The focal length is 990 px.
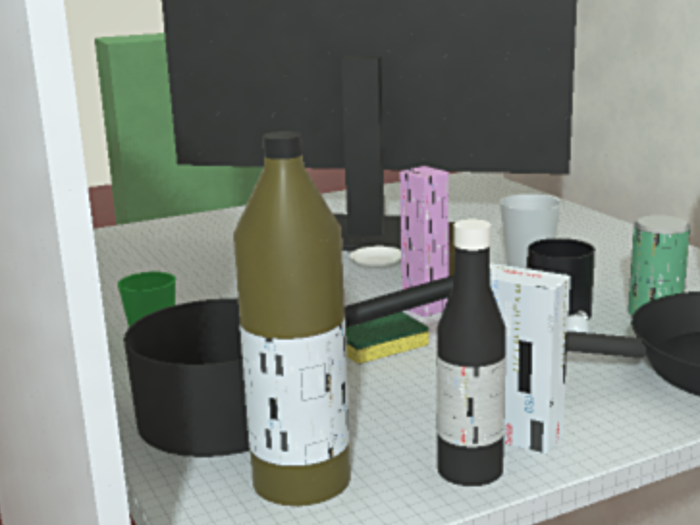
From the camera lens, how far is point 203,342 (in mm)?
1066

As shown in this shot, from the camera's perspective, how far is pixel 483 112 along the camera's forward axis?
146.7cm

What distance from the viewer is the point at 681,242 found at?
3.788 feet

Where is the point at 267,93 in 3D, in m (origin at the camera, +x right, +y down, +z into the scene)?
(-0.127, -0.259, 1.530)

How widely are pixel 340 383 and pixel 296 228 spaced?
0.145 meters

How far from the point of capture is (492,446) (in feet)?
2.807

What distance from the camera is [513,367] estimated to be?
0.902 metres

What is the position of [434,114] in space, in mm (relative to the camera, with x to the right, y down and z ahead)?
(127, -221, 1483)

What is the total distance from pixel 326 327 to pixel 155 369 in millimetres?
198

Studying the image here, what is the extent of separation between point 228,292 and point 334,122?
33.8 cm

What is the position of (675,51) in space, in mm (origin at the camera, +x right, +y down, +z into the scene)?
(505, -328, 1523)

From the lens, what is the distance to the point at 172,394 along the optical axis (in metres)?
0.913

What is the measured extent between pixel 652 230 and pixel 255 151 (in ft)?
2.181

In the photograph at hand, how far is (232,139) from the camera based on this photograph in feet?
5.142

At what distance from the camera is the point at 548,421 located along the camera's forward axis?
898 mm

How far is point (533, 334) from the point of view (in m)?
0.881
